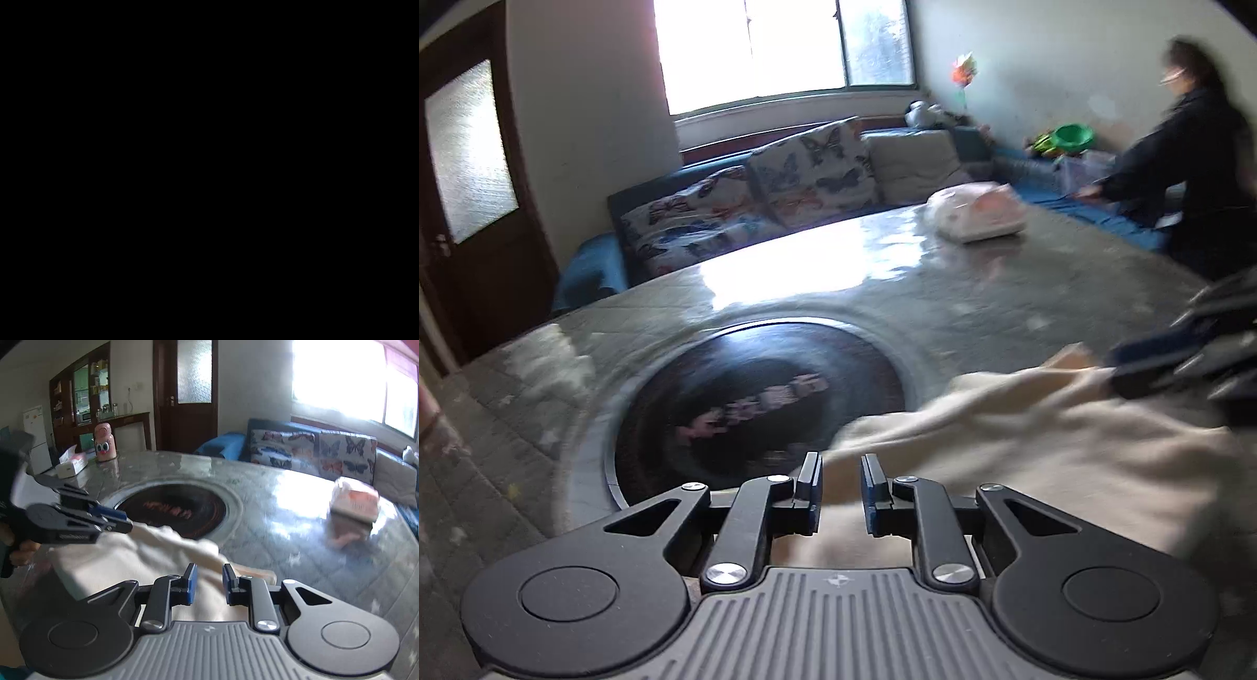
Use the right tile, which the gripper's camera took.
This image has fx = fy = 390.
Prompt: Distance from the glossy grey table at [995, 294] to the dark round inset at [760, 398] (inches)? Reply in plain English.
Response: I get 9.8 inches.

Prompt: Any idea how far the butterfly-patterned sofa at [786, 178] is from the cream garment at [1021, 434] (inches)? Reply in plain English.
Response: I'd say 70.2 inches.

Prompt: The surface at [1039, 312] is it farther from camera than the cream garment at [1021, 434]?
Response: yes

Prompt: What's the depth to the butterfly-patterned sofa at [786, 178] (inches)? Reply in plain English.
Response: Approximately 66.0 inches.

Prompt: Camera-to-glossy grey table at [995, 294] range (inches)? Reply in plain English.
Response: Approximately 14.3 inches.

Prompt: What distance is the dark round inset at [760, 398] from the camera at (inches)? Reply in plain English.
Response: It's 11.1 inches away.

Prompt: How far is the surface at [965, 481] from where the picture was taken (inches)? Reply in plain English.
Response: The camera is 7.2 inches from the surface at [965, 481].

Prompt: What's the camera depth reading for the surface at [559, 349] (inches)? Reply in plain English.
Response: About 15.2 inches from the camera.

